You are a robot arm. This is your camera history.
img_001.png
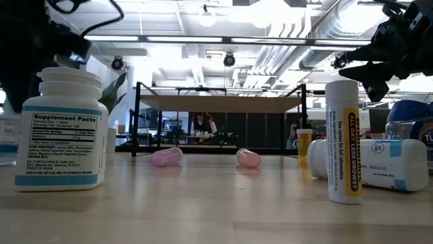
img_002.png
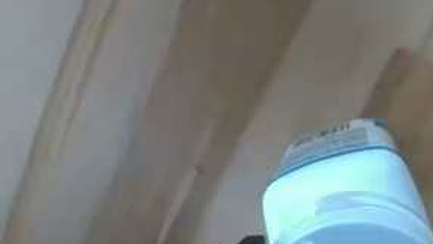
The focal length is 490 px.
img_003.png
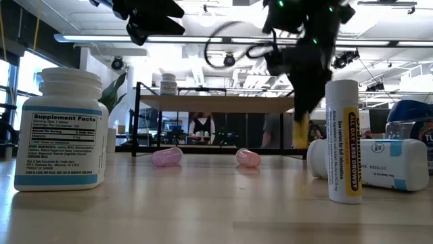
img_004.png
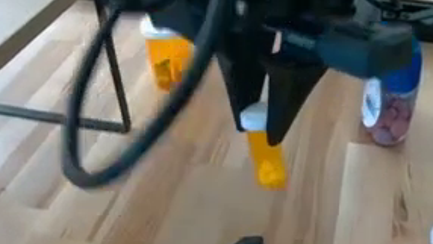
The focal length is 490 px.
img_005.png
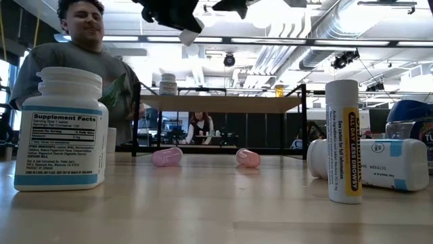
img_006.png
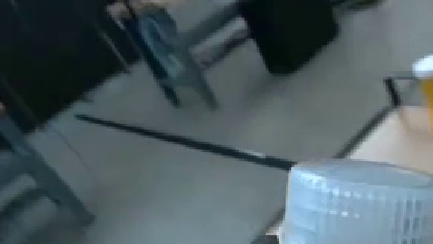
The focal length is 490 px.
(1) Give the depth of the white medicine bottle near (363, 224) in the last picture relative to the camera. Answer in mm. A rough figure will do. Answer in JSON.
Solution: {"result_mm": 78}
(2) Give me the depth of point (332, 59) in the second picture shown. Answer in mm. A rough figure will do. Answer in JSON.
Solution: {"result_mm": 171}
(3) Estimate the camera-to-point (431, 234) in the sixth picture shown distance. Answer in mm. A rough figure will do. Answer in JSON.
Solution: {"result_mm": 80}
